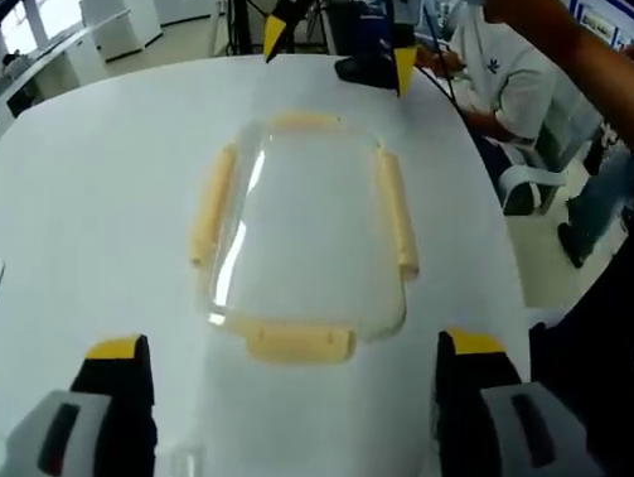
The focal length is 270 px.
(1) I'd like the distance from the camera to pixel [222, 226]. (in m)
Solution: ~0.198 meters
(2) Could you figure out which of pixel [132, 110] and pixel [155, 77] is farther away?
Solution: pixel [155, 77]
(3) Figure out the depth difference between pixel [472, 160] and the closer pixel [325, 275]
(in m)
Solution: ~0.069 meters
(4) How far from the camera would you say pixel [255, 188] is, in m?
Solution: ~0.219 meters
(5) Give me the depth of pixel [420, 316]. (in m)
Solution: ~0.171 meters
